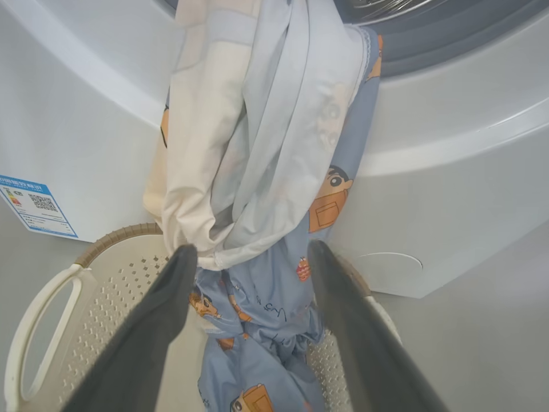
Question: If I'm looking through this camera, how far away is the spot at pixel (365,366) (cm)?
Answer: 6.5 centimeters

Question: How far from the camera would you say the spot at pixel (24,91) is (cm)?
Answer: 19.3 centimeters

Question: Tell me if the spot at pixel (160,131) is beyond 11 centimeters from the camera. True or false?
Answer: True

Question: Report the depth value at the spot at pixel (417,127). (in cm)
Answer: 22.7 centimeters

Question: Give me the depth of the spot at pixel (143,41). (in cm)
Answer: 18.1 centimeters

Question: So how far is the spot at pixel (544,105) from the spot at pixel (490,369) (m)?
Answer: 0.403 meters

